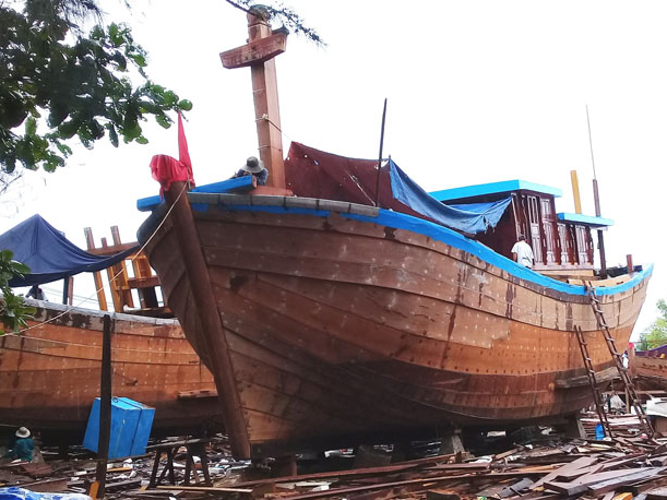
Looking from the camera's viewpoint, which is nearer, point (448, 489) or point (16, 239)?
point (448, 489)

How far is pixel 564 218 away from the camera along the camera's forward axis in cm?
1095

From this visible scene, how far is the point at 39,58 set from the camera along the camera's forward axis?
2652 mm

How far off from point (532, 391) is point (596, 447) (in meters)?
0.98

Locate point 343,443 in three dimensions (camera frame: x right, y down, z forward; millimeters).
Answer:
(96, 1889, 6668)

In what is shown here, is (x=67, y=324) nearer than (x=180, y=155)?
No

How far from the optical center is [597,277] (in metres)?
12.3

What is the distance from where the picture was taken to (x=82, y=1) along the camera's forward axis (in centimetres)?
285

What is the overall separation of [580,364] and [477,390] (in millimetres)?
3047

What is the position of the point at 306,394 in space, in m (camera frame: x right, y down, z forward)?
(-0.24, 1.30, 6.13)

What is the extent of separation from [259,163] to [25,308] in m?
3.22

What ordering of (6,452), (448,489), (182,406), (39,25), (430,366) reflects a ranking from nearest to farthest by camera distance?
(39,25) → (448,489) → (430,366) → (6,452) → (182,406)

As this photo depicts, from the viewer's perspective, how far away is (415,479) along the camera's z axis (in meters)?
5.41

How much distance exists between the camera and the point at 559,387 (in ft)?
28.7

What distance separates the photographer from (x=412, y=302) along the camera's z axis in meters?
6.15

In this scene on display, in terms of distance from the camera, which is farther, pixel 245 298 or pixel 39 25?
pixel 245 298

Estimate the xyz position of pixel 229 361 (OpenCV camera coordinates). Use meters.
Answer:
(-0.88, 0.95, 5.79)

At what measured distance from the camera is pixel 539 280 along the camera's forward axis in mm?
8195

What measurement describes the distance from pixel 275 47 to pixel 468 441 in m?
5.85

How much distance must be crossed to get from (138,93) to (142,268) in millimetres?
9157

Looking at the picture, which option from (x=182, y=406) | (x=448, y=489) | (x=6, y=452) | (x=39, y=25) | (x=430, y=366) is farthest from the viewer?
(x=182, y=406)

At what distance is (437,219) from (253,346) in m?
2.51

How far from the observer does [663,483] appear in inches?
198
